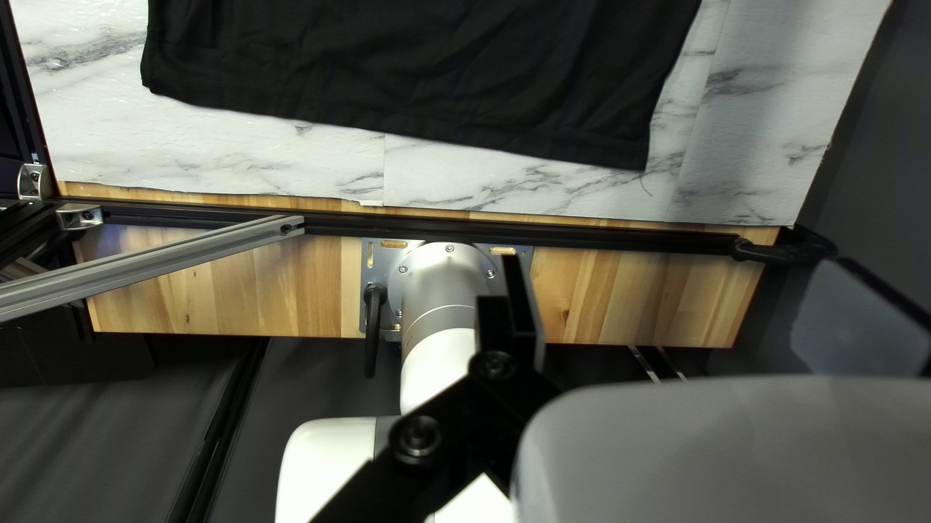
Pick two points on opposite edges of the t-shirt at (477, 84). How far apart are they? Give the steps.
Actual span ≈ 47.2 cm
Edges: (144, 84), (662, 84)
Span in pixels = 662 - 144 = 518 px
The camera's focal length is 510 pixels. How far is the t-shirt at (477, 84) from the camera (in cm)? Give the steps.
Distance = focal length × actual span / span in pixels = 510 × 47.2 / 518 = 46.5 cm
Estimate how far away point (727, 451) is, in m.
0.069
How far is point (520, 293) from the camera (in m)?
0.124
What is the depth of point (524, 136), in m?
0.499
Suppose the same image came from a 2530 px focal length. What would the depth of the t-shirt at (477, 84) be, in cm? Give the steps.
Distance = focal length × actual span / span in pixels = 2530 × 47.2 / 518 = 230.5 cm
